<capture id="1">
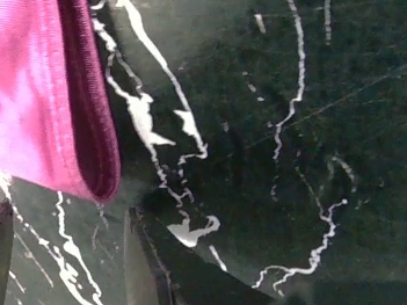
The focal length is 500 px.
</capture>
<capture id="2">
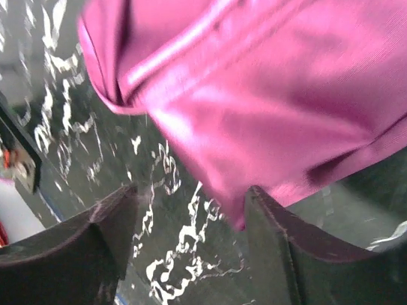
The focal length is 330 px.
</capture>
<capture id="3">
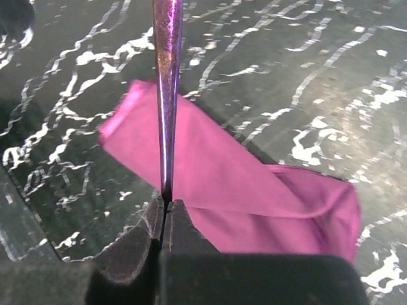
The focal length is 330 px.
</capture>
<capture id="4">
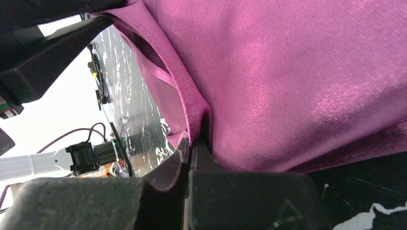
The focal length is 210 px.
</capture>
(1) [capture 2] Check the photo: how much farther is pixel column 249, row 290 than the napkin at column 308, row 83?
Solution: Pixel column 249, row 290 is more remote from the camera than the napkin at column 308, row 83 by 7.8 centimetres.
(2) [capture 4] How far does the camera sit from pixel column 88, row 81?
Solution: The camera is separated from pixel column 88, row 81 by 73.8 centimetres.
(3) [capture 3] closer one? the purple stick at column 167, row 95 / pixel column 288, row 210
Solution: Between the purple stick at column 167, row 95 and pixel column 288, row 210, the one that comes first in depth is the purple stick at column 167, row 95.
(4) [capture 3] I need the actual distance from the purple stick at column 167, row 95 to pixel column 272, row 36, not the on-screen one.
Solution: As the crow flies, the purple stick at column 167, row 95 to pixel column 272, row 36 is 20.2 centimetres.
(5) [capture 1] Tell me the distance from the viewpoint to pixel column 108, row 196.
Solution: Pixel column 108, row 196 appears at a camera distance of 14.4 centimetres.
